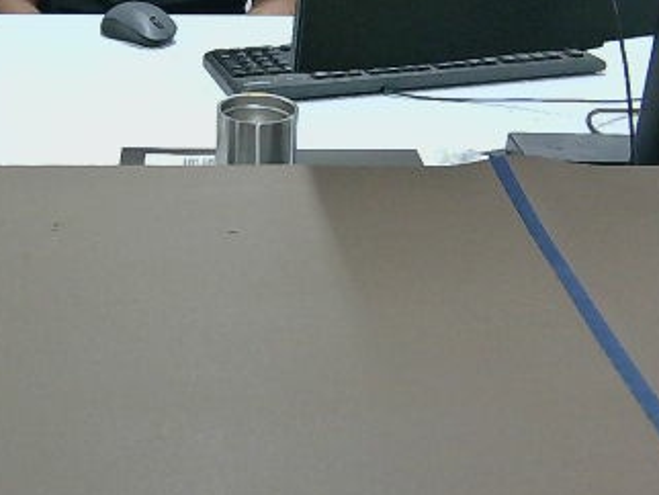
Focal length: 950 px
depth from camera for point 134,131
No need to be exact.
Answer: Seen from the camera, point 134,131 lies at a depth of 90cm.
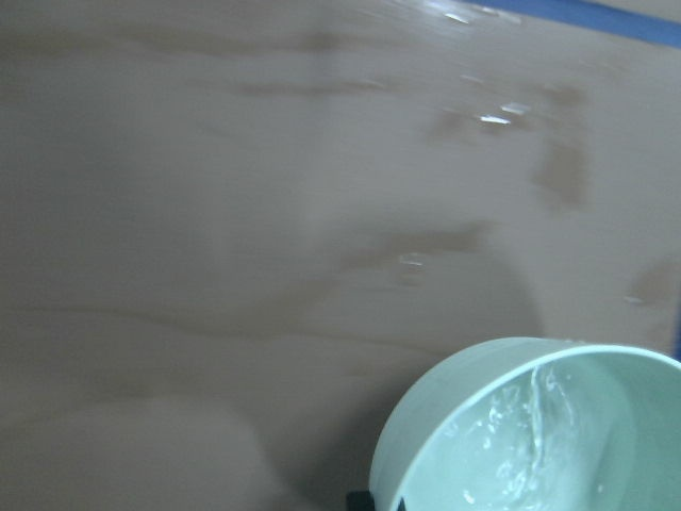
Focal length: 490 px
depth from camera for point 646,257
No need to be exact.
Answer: Seen from the camera, point 646,257 lies at a depth of 21cm.
